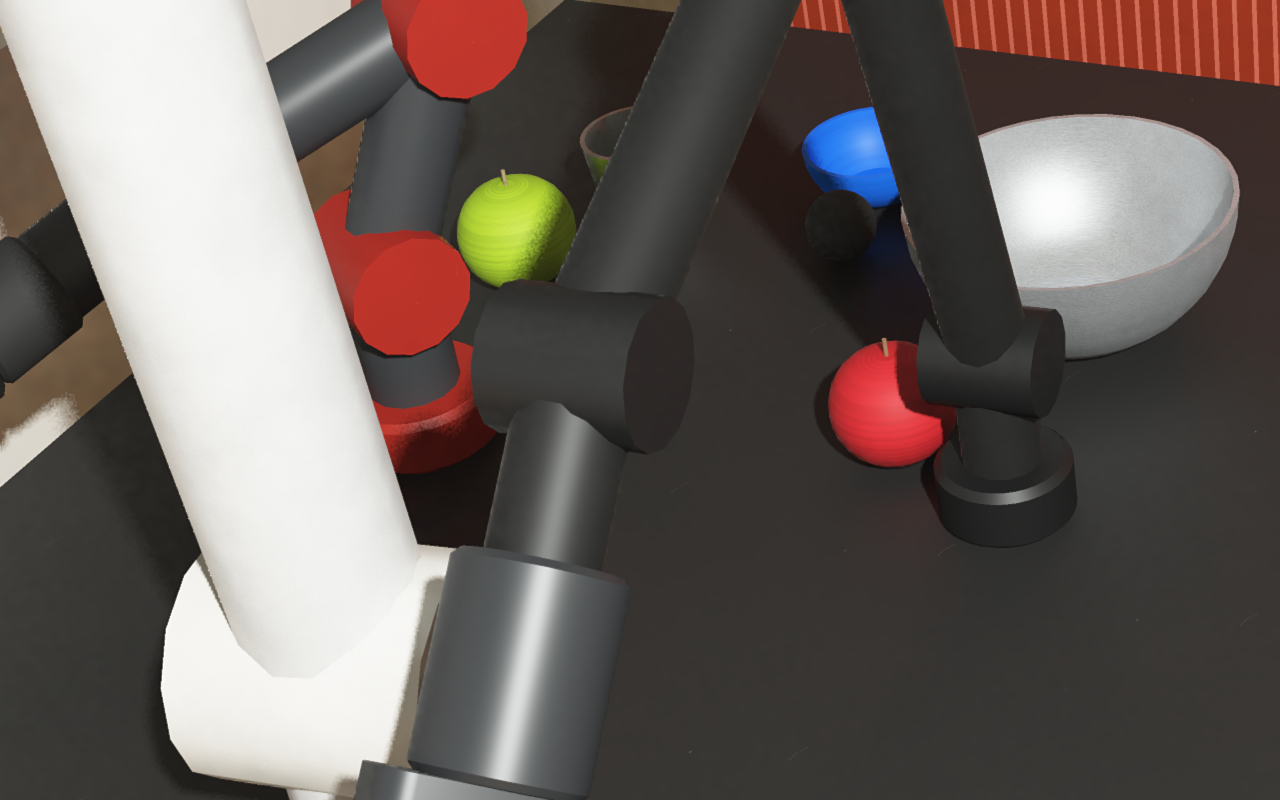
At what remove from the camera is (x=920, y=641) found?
125.7 centimetres

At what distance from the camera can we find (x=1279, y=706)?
1179mm

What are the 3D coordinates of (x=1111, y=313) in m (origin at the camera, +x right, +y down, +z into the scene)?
(0.249, -0.046, 1.355)

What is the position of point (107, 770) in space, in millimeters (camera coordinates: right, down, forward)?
(-266, 185, 1282)

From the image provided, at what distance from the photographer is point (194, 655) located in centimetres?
101.0

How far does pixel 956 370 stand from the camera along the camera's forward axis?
125.7 centimetres

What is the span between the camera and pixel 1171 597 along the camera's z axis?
125.3cm

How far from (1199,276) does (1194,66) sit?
1.753ft

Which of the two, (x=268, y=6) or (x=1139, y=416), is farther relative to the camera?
(x=268, y=6)

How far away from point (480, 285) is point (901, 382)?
0.358 m

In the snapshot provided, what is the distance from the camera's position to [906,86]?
3.637 feet

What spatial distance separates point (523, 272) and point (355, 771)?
1.974 ft

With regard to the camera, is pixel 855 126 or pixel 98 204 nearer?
pixel 98 204

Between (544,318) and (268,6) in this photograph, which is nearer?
(544,318)

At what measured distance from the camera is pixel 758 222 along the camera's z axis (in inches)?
63.18

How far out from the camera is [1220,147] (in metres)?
1.585

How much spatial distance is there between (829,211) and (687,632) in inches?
13.34

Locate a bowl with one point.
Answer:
[1109, 222]
